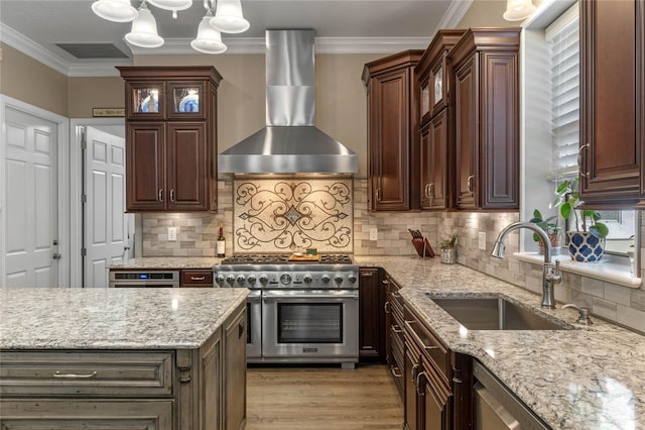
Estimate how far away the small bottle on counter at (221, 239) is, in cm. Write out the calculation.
Edges: (220, 225), (220, 257)
True span ≈ 31.9 cm
Span in the image = 257 - 225 = 32 px
Focal length ≈ 420 px
Distance = focal length * true span / span in the image = 420 * 31.9 / 32 = 418.7 cm
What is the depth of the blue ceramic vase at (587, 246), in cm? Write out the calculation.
Edges: (566, 244), (604, 244)
True span ≈ 17.1 cm
Span in the image = 604 - 566 = 38 px
Distance = focal length * true span / span in the image = 420 * 17.1 / 38 = 189.0 cm
